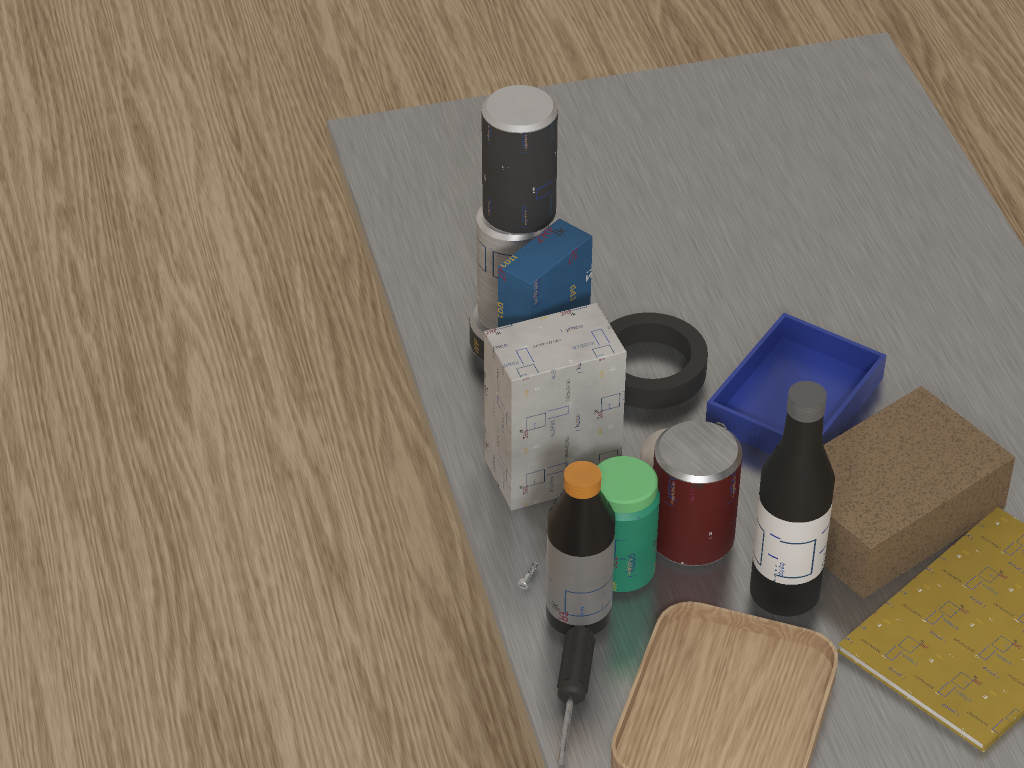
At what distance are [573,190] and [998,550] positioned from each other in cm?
61.4

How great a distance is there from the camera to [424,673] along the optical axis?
292.0 centimetres

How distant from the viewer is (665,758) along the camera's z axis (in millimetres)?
1971

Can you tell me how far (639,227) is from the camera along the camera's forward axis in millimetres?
2452

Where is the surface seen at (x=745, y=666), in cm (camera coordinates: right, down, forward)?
(19.3, 23.3, 204.0)

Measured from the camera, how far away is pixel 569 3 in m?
3.912

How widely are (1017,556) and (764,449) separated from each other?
0.247m

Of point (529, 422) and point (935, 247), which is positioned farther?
point (935, 247)

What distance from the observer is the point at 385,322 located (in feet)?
11.046

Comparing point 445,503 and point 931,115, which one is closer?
point 931,115

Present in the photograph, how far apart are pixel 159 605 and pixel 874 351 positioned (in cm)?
108.8

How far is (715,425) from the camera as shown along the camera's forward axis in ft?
6.866

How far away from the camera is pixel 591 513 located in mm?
1980

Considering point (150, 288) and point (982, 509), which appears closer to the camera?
point (982, 509)

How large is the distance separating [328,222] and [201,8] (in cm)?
57.3

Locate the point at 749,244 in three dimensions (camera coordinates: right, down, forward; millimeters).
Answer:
(234, -137, 2434)

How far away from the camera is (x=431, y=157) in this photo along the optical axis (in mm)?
2533
